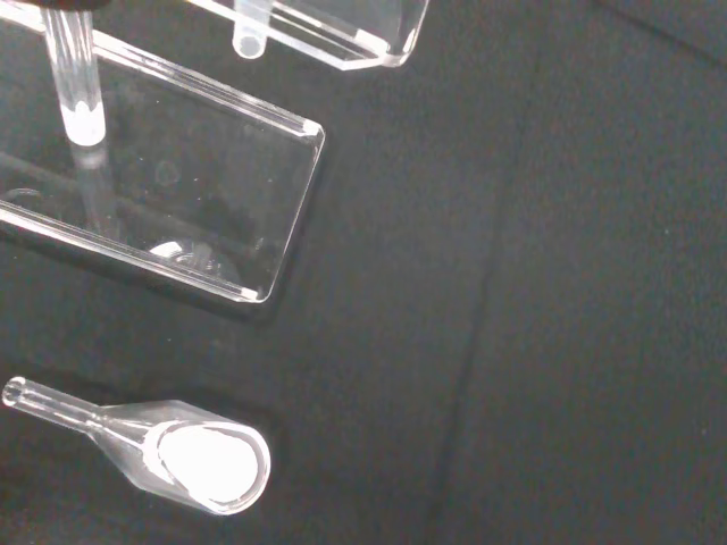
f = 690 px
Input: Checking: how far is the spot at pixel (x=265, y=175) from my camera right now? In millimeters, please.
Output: 333 mm.
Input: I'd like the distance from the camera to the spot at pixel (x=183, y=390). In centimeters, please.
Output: 29.5 cm.
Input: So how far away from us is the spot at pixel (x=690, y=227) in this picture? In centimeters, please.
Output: 40.3 cm.
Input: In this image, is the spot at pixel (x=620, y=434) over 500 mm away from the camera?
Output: No.
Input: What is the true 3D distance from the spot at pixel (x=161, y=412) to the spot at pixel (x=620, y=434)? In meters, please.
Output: 0.225 m.
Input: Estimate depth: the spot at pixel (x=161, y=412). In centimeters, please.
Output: 27.2 cm.
